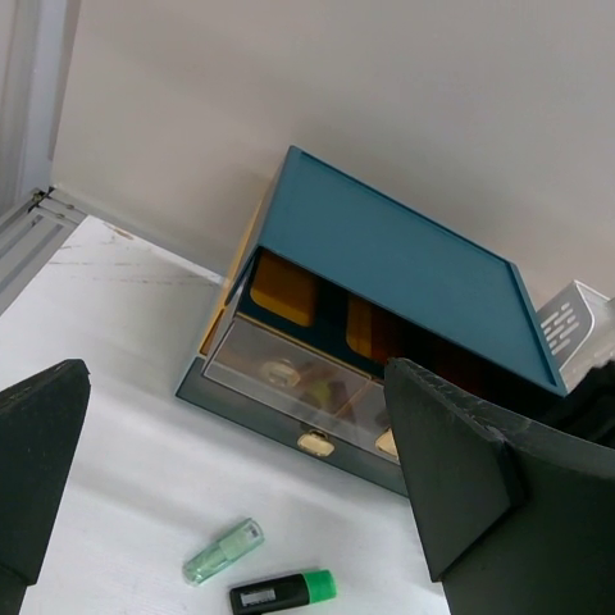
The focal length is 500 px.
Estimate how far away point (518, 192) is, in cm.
63.2
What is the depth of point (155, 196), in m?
0.73
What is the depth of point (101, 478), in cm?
46.8
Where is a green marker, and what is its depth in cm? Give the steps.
Position in the image: (241, 538)
Edges: (186, 578), (259, 527)
Size in the image = √((259 - 186)² + (578 - 527)²) = 89 px
Physical size ≈ 8.3 cm
Depth = focal length × physical size / size in the image = 500 × 8.3 / 89 = 46.6 cm
